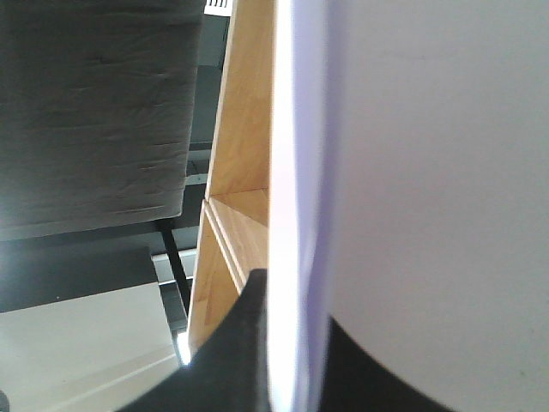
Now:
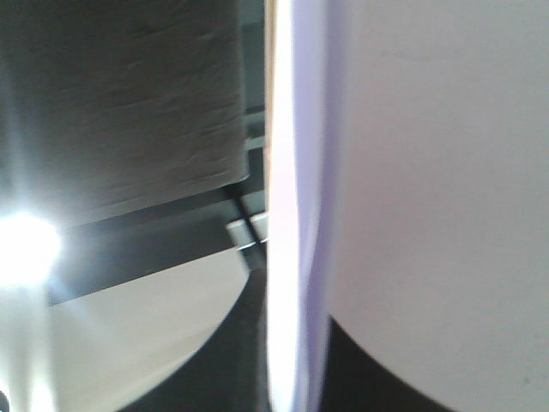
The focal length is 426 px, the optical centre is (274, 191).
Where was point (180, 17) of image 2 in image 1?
[137, 54]
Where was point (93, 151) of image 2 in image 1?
[22, 168]
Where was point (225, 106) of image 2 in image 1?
[169, 143]
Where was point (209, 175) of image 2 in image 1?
[142, 207]
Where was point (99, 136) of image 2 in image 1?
[31, 155]
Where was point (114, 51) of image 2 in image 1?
[64, 74]
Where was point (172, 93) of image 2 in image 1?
[117, 123]
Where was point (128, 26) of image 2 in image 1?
[82, 53]
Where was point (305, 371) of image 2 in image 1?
on the gripper
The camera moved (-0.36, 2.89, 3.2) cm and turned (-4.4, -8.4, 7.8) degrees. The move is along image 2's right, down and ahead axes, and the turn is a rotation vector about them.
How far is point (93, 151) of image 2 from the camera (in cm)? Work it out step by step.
Match in image 1: (22, 168)
Lens distortion: small
Without the rotation = (22, 168) rotated by (4.4, 8.4, -7.8) degrees = (96, 166)
Disparity in y = 166 - 151 = 15 px
Pixels from centre = 166 - 191 = -25 px
Depth = (focal length * move down - pixels from centre * move ahead) / disparity = (426 * 2.89 - (-25) * 3.2) / 15 = (1231.14 - (-80)) / 15 = 1311.14 / 15 = 87.4 cm
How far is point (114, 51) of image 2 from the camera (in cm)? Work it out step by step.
Match in image 1: (64, 74)
Lens distortion: small
Without the rotation = (64, 74) rotated by (4.4, 8.4, -7.8) degrees = (118, 71)
Disparity in y = 71 - 51 = 20 px
Pixels from centre = 71 - 191 = -120 px
Depth = (focal length * move down - pixels from centre * move ahead) / disparity = (426 * 2.89 - (-120) * 3.2) / 20 = (1231.14 - (-384)) / 20 = 1615.14 / 20 = 80.8 cm
